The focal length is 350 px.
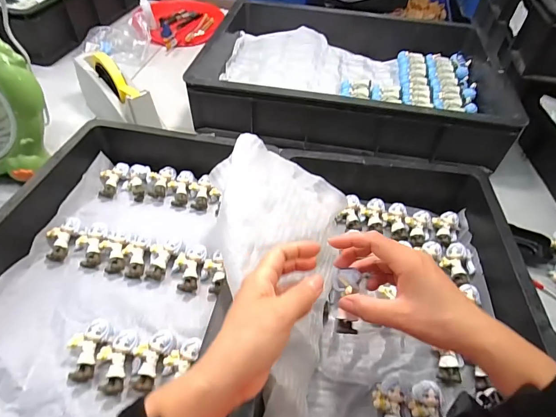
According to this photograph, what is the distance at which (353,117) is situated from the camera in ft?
1.997

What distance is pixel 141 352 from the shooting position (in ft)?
1.254

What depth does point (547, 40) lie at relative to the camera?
0.567 meters

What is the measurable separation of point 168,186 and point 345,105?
32.0 centimetres

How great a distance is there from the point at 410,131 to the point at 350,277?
36.1 cm

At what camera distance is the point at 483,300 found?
0.447 metres

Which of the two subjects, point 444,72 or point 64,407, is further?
point 444,72

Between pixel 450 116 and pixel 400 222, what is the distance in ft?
0.640

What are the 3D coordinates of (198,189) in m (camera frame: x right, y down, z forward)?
(-0.124, -0.030, 0.555)

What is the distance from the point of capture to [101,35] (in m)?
0.860

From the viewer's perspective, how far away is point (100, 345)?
0.390 metres

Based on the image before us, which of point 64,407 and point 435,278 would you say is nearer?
point 435,278

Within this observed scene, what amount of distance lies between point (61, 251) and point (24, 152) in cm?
18.7

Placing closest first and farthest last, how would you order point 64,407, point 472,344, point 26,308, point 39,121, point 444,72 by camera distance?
point 472,344
point 64,407
point 26,308
point 39,121
point 444,72

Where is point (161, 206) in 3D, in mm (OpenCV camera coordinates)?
(-180, -3, 549)

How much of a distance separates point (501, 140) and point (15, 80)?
0.711 meters

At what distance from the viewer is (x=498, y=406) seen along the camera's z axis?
0.272 m

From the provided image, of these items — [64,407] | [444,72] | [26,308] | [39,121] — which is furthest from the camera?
[444,72]

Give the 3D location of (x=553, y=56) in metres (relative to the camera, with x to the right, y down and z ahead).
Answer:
(0.467, -0.258, 0.582)

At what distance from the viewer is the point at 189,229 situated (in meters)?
0.523

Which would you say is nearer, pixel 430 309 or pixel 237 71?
pixel 430 309

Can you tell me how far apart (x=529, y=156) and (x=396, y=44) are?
0.385 meters

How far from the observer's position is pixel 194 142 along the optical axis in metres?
0.547
